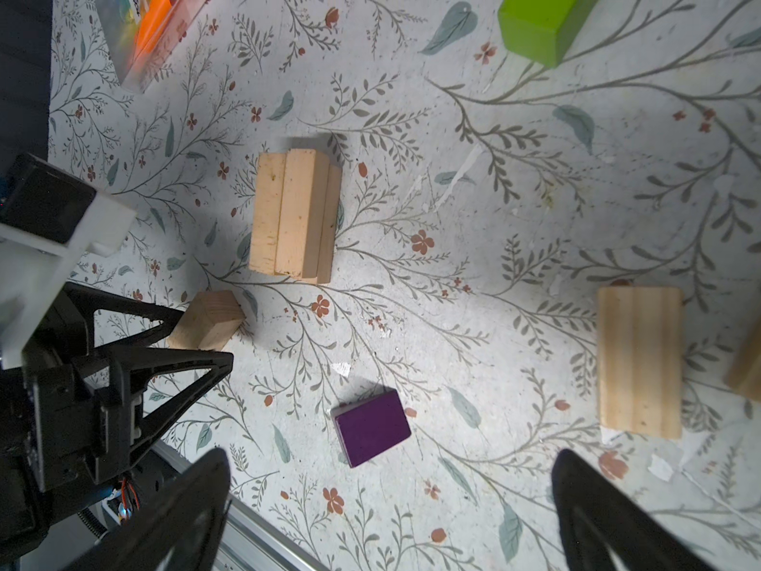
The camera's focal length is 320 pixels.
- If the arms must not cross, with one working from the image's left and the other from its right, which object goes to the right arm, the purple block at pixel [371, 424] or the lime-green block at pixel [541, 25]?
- The lime-green block.
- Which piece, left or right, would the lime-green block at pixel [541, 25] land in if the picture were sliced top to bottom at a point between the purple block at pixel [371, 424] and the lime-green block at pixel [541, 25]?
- Right.
